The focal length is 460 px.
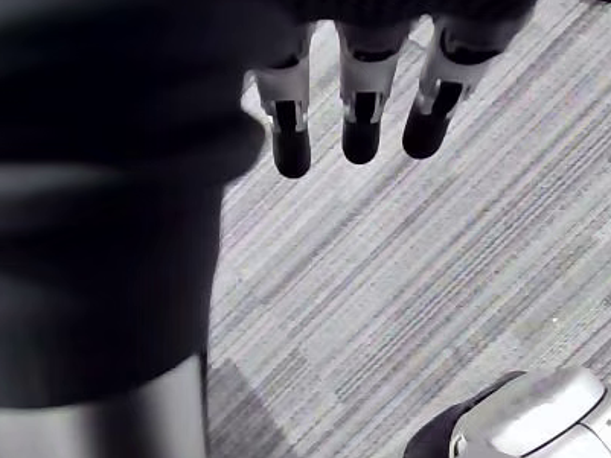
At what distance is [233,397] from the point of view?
639 millimetres

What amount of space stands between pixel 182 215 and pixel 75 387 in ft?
0.088

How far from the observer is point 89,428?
6.2 cm

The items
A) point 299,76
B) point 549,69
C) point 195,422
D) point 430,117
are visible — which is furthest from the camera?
point 549,69

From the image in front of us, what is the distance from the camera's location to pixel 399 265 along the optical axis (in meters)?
0.622

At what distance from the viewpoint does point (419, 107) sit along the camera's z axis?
162mm

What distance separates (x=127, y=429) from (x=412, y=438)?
542 mm

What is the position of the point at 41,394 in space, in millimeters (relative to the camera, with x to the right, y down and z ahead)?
(-35, 22, 59)

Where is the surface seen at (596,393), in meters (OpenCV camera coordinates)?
(0.180, 0.102, 0.278)

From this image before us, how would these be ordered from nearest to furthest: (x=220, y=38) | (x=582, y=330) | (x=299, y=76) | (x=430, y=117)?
(x=220, y=38) → (x=299, y=76) → (x=430, y=117) → (x=582, y=330)

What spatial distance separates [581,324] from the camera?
531 mm

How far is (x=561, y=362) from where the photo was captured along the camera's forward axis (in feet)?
1.720

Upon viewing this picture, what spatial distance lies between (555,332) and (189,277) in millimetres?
574

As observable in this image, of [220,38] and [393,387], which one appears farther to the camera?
[393,387]

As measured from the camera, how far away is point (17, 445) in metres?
0.061

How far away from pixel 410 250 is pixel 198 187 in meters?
0.586

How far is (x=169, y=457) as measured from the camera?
2.73 inches

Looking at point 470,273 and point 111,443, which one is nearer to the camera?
point 111,443

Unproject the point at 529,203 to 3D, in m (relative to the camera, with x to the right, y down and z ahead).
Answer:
(0.287, -0.033, 0.594)

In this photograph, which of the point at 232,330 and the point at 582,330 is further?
the point at 232,330

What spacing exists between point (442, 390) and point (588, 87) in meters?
0.437

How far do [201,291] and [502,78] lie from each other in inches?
27.00

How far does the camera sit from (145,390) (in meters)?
0.064
